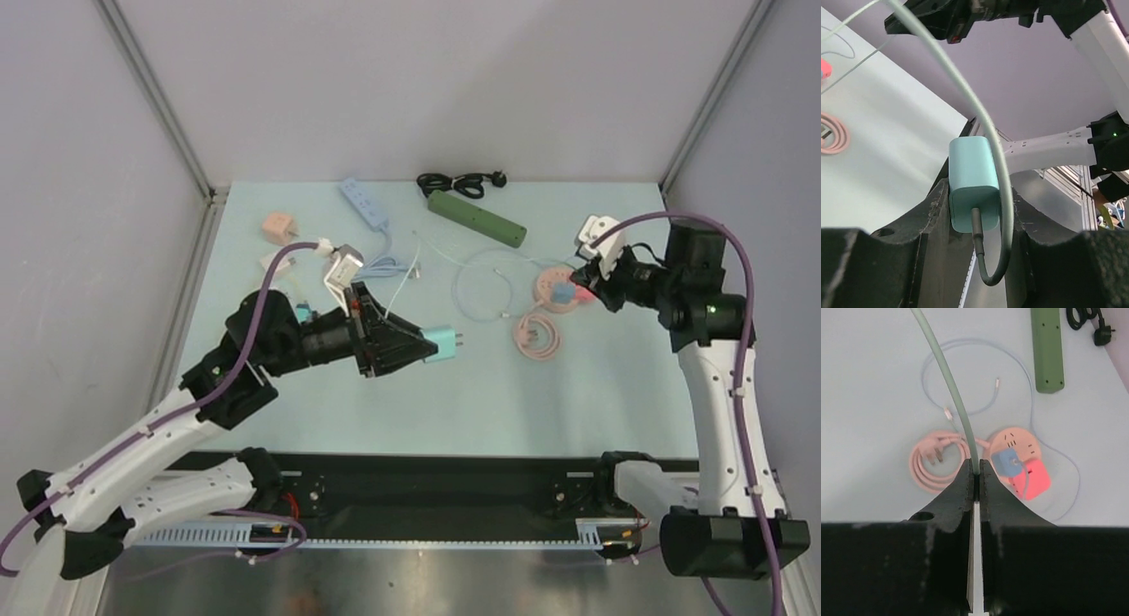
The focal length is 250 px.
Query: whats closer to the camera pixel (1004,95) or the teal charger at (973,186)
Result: the teal charger at (973,186)
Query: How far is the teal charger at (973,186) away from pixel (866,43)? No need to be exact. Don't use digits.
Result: seventy-five centimetres
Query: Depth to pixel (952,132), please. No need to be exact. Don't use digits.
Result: seventy-three centimetres
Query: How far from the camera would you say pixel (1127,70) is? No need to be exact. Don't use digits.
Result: thirty-six centimetres
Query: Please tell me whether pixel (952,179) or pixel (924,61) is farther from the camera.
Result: pixel (924,61)
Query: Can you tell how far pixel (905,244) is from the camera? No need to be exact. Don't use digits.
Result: three centimetres
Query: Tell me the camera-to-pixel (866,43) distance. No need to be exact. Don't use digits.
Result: seventy-three centimetres
